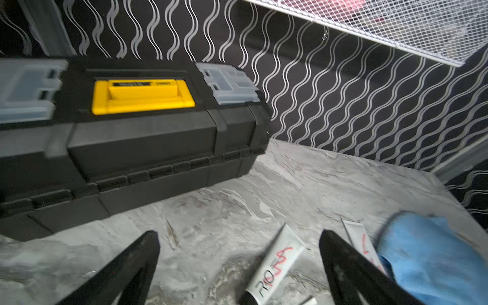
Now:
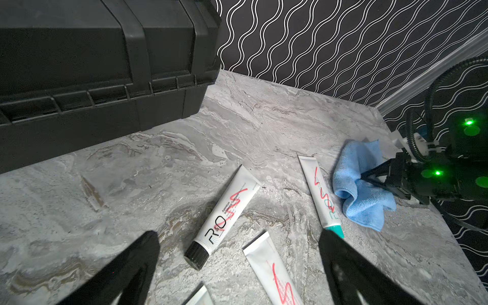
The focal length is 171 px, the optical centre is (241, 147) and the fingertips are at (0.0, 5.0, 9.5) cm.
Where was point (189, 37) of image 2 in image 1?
[251, 125]
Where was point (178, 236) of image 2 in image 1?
[232, 284]
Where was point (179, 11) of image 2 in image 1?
[247, 112]
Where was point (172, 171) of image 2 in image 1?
[227, 222]
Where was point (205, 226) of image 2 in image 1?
[255, 278]
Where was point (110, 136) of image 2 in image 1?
[187, 190]
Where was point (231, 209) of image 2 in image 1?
[278, 266]
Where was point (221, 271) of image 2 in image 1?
out of view
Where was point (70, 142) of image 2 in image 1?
[165, 193]
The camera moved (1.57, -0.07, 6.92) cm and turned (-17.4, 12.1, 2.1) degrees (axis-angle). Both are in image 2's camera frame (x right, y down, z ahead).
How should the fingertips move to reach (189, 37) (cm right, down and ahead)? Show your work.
In image 1: (251, 125)
Lens distortion: small, but non-square pixels can throw off triangulation
Depth ≈ 18.8 cm
Right of the camera ≈ -5.7 cm
Down from the camera ≈ -11.3 cm
From the fingertips = (right, down, depth) − fingertips = (-5.7, -11.3, 18.8) − (0.0, 5.0, 9.5) = (-5.7, -16.3, 9.3) cm
Would the fingertips close on that exact spot? no
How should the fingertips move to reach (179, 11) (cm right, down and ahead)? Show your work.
In image 1: (247, 112)
Lens distortion: small, but non-square pixels can throw off triangulation
Depth ≈ 17.6 cm
Right of the camera ≈ -6.4 cm
Down from the camera ≈ -13.1 cm
From the fingertips = (right, down, depth) − fingertips = (-6.4, -13.1, 17.6) − (0.0, 5.0, 9.5) = (-6.4, -18.1, 8.1) cm
Would the fingertips close on that exact spot? no
